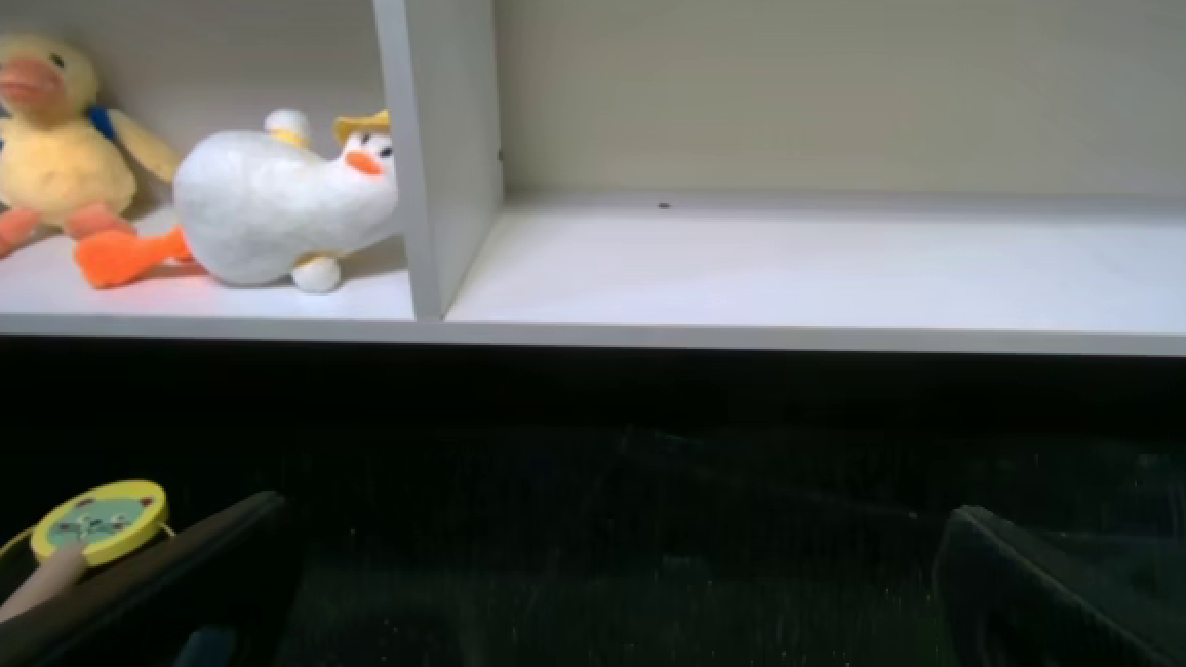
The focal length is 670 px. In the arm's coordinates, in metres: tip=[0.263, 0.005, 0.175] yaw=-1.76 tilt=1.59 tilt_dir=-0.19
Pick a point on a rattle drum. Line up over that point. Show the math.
Rattle drum: pixel (89, 530)
Spot straight below the gripper: below the image
Gap right in the image ≈ -0.238 m
Gap up in the image ≈ 0.137 m
Image right, in the arm's axes = (cos(yaw), sin(yaw)) = (cos(-1.76), sin(-1.76)) = (-0.188, -0.982)
Image up, in the arm's axes = (-sin(yaw), cos(yaw)) = (0.982, -0.188)
Move = gap right × image right + gap up × image up = -0.238 × (-0.188, -0.982) + 0.137 × (0.982, -0.188) = (0.179, 0.208) m
Target = tip + move = (0.263, 0.005) + (0.179, 0.208) = (0.442, 0.213) m
Length of the move = √(0.179² + 0.208²) = 0.274 m
Already lined up (within 0.02 m)? 0.274 ≥ 0.02, so no
